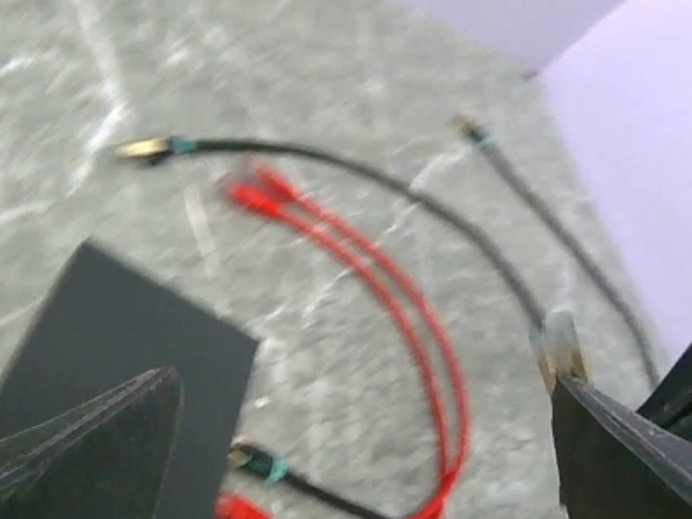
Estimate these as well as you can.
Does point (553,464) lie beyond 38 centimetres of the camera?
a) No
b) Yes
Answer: b) Yes
